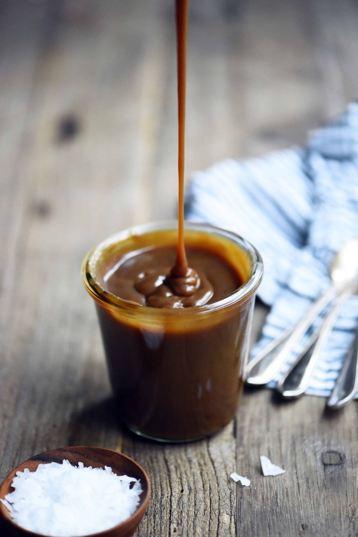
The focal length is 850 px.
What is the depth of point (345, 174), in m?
0.627
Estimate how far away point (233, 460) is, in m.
0.431
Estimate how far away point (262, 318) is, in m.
0.527
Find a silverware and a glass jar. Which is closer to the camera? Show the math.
Silverware: pixel (311, 355), depth ≈ 48.0 cm
Glass jar: pixel (175, 342), depth ≈ 40.8 cm
Comparison: 40.8 < 48.0
Closer to the camera: glass jar
